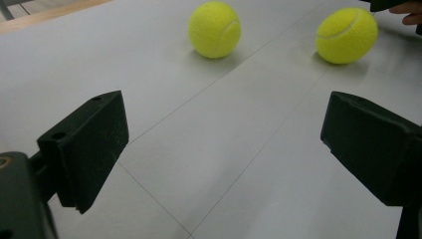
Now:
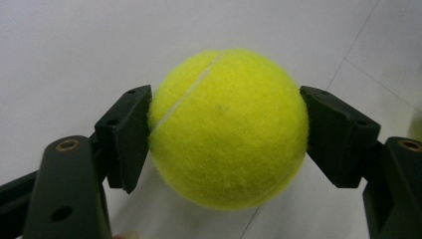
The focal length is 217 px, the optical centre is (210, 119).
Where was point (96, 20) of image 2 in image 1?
[169, 24]
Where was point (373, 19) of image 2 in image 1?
[300, 23]
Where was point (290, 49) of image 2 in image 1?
[252, 31]
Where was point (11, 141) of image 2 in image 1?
[139, 48]
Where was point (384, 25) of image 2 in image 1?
[306, 25]
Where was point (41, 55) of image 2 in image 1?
[149, 31]
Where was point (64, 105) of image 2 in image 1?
[157, 42]
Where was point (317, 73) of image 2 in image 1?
[265, 38]
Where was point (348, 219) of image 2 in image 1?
[274, 75]
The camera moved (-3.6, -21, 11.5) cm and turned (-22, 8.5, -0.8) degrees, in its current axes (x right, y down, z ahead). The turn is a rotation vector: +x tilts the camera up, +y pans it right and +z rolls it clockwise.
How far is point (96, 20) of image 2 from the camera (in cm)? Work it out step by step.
In image 1: (169, 24)
Lens distortion: small
Corrected for the turn = (169, 24) rotated by (22, -8.5, 0.8) degrees = (117, -113)
Shift in y = -113 − 20 = -133 px
Pixels from centre = -113 − 119 = -232 px
Depth = (focal length × move down − pixels from centre × move ahead) / shift = (217 × (-21) − (-232) × 11.5) / (-133) = (-4557 − (-2668)) / (-133) = -1889 / (-133) = 14.2 cm
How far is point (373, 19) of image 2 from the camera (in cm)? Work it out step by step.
In image 1: (300, 23)
Lens distortion: small
Corrected for the turn = (300, 23) rotated by (22, -8.5, 0.8) degrees = (287, -92)
Shift in y = -92 − 19 = -111 px
Pixels from centre = -92 − 119 = -211 px
Depth = (focal length × move down − pixels from centre × move ahead) / shift = (217 × (-21) − (-211) × 11.5) / (-111) = (-4557 − (-2426.5)) / (-111) = -2130.5 / (-111) = 19.2 cm
